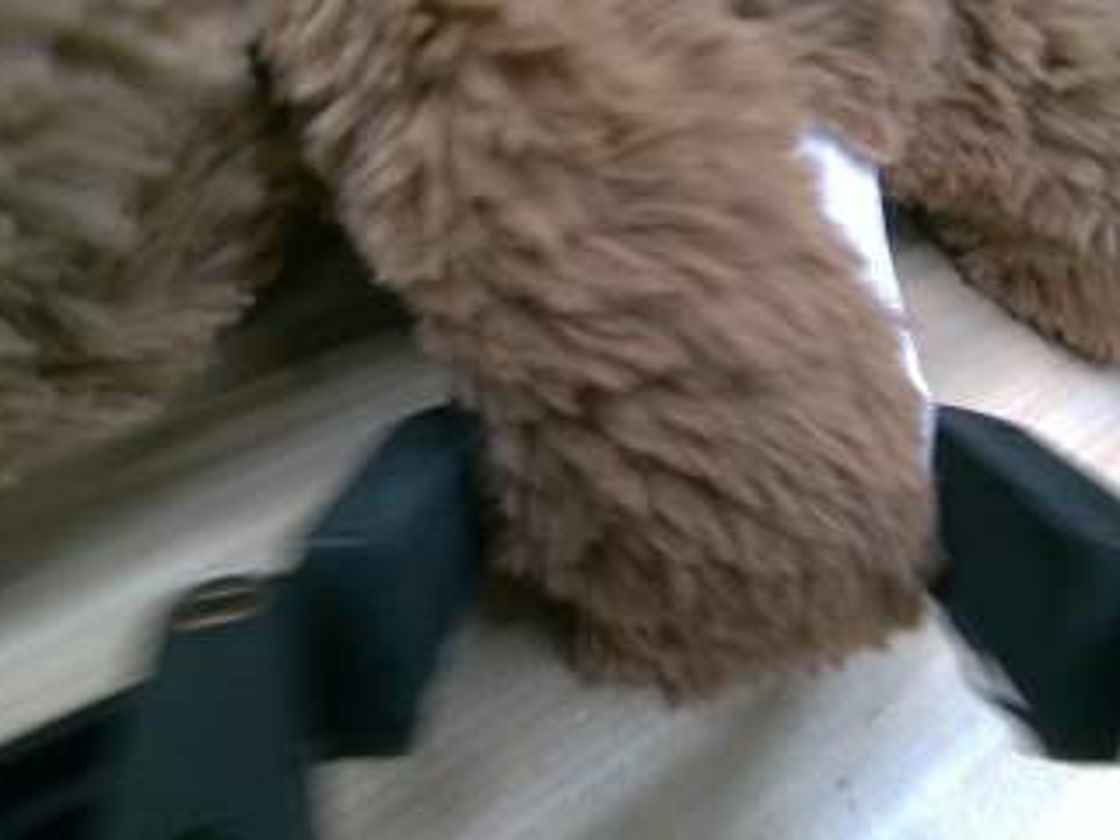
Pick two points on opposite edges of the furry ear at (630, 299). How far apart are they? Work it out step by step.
Real span ≈ 4.2 cm
Edge pixels: (456, 377), (821, 215)
Span in the image = √((821 - 456)² + (377 - 215)²) = 399 px
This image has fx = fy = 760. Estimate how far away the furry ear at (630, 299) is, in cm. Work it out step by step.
Depth = focal length · real span / span in the image = 760 · 4.2 / 399 = 8.0 cm
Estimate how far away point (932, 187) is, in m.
0.160
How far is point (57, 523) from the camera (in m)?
0.111
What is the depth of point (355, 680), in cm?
6.9
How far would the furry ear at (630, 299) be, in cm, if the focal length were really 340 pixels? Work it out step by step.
Depth = focal length · real span / span in the image = 340 · 4.2 / 399 = 3.6 cm
